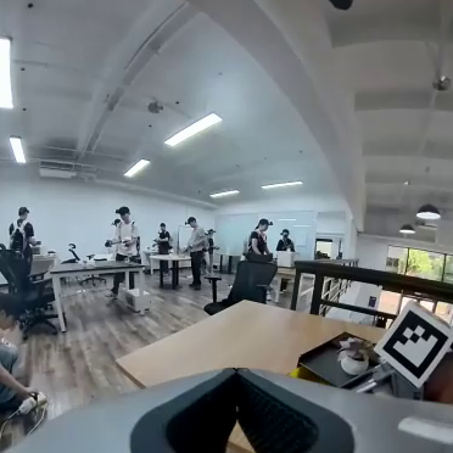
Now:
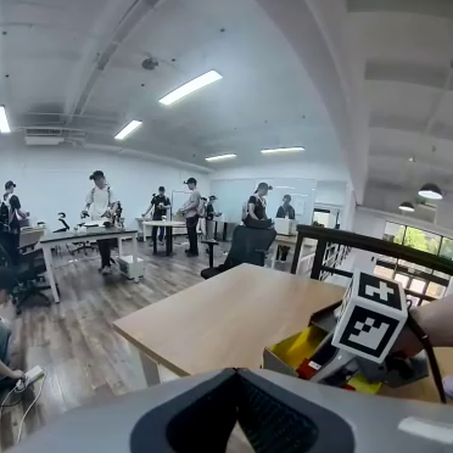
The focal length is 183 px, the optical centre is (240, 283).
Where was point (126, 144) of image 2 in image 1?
[134, 181]
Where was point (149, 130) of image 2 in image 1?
[156, 169]
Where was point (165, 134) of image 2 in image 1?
[171, 172]
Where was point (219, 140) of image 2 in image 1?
[223, 177]
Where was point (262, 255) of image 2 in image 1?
[264, 290]
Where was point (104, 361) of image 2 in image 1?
[107, 393]
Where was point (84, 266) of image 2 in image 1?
[92, 297]
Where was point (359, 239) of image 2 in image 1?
[357, 272]
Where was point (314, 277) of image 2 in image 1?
[314, 312]
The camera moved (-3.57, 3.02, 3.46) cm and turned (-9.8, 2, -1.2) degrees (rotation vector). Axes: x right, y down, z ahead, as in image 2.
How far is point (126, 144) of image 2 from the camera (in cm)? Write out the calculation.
Same point in image 1: (134, 181)
Lens distortion: too large to triangulate
Depth ≈ 398.7 cm
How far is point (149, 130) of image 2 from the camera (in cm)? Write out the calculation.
Same point in image 1: (156, 169)
Lens distortion: too large to triangulate
Depth ≈ 424.5 cm
